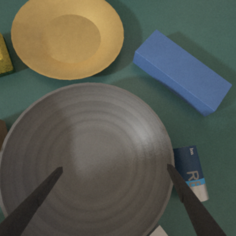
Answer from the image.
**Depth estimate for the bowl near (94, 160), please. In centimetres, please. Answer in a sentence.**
Along the camera's viewing axis, the bowl near (94, 160) is 22.2 centimetres out.

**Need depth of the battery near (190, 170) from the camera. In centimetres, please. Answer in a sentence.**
Looking through the camera, the battery near (190, 170) is about 19.7 centimetres away.

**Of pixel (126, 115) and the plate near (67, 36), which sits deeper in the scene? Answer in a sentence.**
Of pixel (126, 115) and the plate near (67, 36), the camera is farther from the plate near (67, 36).

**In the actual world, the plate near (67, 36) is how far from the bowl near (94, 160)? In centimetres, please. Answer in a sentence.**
Going straight from the plate near (67, 36) to the bowl near (94, 160) covers 18.2 centimetres.

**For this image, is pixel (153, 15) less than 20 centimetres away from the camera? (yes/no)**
no

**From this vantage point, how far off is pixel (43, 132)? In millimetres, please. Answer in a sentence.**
Looking through the camera, pixel (43, 132) is about 216 millimetres away.

